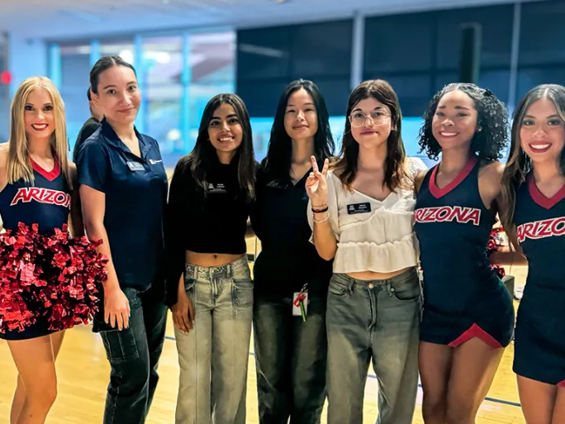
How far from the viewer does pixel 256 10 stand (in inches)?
412

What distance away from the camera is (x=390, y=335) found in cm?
240

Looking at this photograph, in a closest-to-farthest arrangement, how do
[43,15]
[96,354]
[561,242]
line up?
[561,242] → [96,354] → [43,15]

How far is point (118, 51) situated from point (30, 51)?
1.94 meters

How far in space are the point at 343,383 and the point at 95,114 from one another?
1.80 metres

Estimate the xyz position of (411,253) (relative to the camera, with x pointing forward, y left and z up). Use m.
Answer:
(2.41, -0.46, -0.15)

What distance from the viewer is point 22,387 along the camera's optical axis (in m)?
2.41

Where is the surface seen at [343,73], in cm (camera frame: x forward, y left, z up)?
(1111, -100, 232)

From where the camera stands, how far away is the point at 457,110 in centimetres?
239

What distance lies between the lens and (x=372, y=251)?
238cm

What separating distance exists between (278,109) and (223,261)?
626mm

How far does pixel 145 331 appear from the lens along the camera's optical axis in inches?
103

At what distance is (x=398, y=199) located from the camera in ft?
8.09

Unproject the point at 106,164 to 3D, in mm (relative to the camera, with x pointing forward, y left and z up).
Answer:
(2404, 659, 176)

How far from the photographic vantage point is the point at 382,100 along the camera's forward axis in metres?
2.44

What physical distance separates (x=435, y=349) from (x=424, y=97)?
878 centimetres

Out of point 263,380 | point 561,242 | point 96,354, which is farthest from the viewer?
point 96,354

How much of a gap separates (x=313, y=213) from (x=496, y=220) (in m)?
0.65

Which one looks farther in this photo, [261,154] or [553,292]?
[261,154]

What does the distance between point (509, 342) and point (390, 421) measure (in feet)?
1.67

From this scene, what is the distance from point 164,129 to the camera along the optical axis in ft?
45.2

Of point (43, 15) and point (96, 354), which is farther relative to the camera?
point (43, 15)

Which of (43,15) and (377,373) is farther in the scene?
(43,15)
